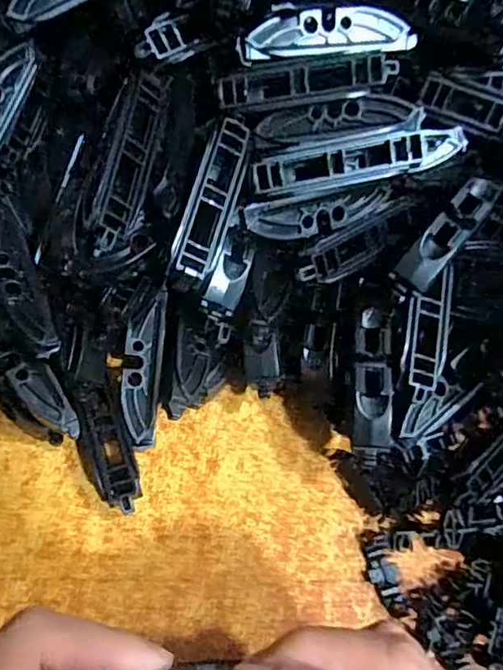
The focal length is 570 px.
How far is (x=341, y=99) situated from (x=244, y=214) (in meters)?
0.075

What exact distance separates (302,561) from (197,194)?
0.546 ft

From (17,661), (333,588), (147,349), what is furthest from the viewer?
(147,349)

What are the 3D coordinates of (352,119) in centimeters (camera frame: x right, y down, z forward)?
(4.6, -9.9, 27.4)

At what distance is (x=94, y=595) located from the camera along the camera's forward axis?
0.778ft

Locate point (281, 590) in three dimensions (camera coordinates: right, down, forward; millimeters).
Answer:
(13, 112, 243)

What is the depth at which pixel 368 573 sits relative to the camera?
0.247 meters

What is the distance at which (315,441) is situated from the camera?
10.97 inches

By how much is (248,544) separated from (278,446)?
0.049 meters

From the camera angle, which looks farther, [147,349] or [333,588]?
[147,349]

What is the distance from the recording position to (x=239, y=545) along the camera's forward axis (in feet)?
0.826

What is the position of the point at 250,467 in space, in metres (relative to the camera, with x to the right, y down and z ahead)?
(-0.001, 0.064, 0.270)

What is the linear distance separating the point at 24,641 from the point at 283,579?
0.128m

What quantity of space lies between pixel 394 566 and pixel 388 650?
0.333 feet

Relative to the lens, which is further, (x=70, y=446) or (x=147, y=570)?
(x=70, y=446)

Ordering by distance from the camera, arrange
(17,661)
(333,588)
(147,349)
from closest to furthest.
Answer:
1. (17,661)
2. (333,588)
3. (147,349)

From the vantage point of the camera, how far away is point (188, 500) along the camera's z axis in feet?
0.856

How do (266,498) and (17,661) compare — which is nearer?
(17,661)

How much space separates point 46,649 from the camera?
146 millimetres

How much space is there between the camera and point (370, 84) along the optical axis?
0.267 meters

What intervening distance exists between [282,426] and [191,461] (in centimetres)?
4.8

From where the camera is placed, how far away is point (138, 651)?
0.157 meters

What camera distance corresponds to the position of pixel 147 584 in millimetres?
242
